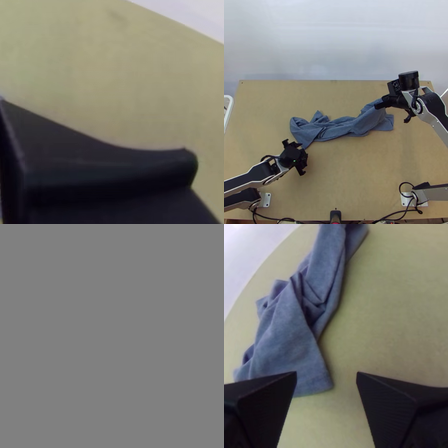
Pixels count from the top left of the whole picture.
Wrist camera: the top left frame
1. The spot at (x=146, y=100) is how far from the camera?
Roughly 39.2 cm.
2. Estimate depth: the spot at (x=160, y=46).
Around 42.7 cm.
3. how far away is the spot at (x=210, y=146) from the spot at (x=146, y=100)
Roughly 12.9 cm in a straight line.
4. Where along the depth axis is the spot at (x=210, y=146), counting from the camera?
About 41.6 cm.
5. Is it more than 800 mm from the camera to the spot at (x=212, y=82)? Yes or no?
No
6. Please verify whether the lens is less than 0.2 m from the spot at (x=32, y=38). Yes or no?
No
